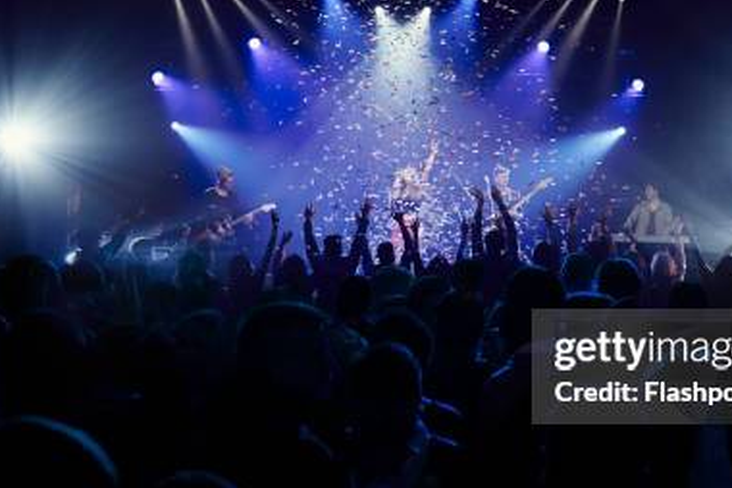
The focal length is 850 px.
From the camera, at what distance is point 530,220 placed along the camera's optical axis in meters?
17.4

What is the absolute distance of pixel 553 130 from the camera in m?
18.9

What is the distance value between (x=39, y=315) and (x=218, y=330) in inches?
40.7

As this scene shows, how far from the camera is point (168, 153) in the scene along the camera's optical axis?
60.7 feet

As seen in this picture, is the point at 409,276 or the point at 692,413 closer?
the point at 692,413

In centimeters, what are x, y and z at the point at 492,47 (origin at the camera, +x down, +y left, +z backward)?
(-429, -276, -1836)

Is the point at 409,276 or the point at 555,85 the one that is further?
the point at 555,85

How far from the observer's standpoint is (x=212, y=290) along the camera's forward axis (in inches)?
216

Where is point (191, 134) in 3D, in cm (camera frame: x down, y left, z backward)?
(-241, 380, -1887)

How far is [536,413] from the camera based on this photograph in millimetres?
2659

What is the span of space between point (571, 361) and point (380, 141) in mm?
16269

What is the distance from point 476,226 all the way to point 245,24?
468 inches

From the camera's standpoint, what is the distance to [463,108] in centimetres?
1884

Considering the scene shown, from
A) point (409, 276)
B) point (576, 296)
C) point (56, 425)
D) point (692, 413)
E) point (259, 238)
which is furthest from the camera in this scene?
point (259, 238)

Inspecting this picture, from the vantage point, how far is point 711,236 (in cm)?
1722

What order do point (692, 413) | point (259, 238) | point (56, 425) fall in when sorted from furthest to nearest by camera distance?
point (259, 238)
point (692, 413)
point (56, 425)

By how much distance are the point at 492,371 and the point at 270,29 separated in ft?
50.6

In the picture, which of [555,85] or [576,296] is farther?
[555,85]

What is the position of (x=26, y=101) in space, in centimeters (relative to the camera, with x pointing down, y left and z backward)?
(-272, 645, -1663)

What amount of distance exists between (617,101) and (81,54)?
11.2 m

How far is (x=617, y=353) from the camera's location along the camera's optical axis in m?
3.24

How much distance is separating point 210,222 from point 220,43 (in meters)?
5.88

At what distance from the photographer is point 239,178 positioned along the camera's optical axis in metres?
19.3
